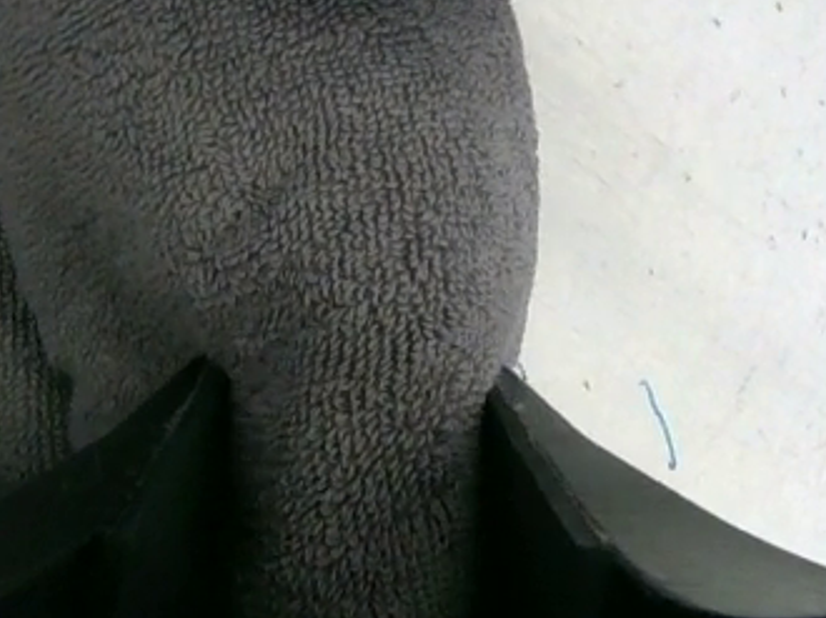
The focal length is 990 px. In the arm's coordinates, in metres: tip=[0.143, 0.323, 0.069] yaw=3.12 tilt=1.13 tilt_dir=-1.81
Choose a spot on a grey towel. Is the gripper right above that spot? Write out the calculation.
Grey towel: pixel (113, 76)
Where the gripper would land: (348, 384)
Offset right in the image ≈ -0.040 m
Offset up in the image ≈ 0.037 m
Image right, in the arm's axes = (cos(yaw), sin(yaw)) = (cos(3.12), sin(3.12)) = (-1.000, 0.022)
Image up, in the arm's axes = (-sin(yaw), cos(yaw)) = (-0.022, -1.000)
Move = offset right × image right + offset up × image up = -0.040 × (-1.000, 0.022) + 0.037 × (-0.022, -1.000) = (0.039, -0.038) m
Goal = tip + move = (0.143, 0.323) + (0.039, -0.038) = (0.182, 0.285) m
Length of the move = √(0.039² + (-0.038)²) = 0.054 m
Lined up (within 0.02 m)? 0.054 ≥ 0.02, so no
